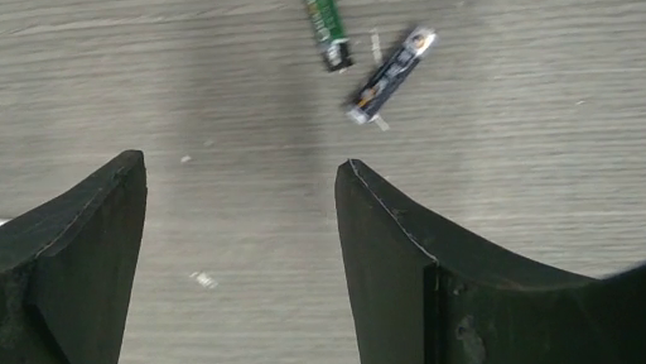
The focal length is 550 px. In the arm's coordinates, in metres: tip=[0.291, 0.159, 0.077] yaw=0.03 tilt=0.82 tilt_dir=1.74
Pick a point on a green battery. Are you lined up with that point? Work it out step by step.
Green battery: pixel (331, 37)
Where the gripper would land if it went straight down: (268, 140)
Offset right in the picture ≈ 0.024 m
Offset up in the picture ≈ 0.039 m
Picture right, in the arm's axes = (cos(yaw), sin(yaw)) = (cos(0.03), sin(0.03)) = (1.000, 0.030)
Picture up, in the arm's axes = (-sin(yaw), cos(yaw)) = (-0.030, 1.000)
Move = offset right × picture right + offset up × picture up = 0.024 × (1.000, 0.030) + 0.039 × (-0.030, 1.000) = (0.023, 0.040) m
Target = tip + move = (0.291, 0.159) + (0.023, 0.040) = (0.314, 0.199) m
Distance to move = √(0.023² + 0.040²) = 0.046 m
Lined up (within 0.02 m)? 0.046 ≥ 0.02, so no
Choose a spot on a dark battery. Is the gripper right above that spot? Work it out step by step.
Dark battery: pixel (375, 94)
Where the gripper would land if it went straight down: (268, 140)
Offset right in the picture ≈ 0.041 m
Offset up in the picture ≈ 0.019 m
Picture right, in the arm's axes = (cos(yaw), sin(yaw)) = (cos(0.03), sin(0.03)) = (1.000, 0.030)
Picture up, in the arm's axes = (-sin(yaw), cos(yaw)) = (-0.030, 1.000)
Move = offset right × picture right + offset up × picture up = 0.041 × (1.000, 0.030) + 0.019 × (-0.030, 1.000) = (0.040, 0.020) m
Target = tip + move = (0.291, 0.159) + (0.040, 0.020) = (0.331, 0.179) m
Distance to move = √(0.040² + 0.020²) = 0.045 m
Lined up (within 0.02 m)? 0.045 ≥ 0.02, so no
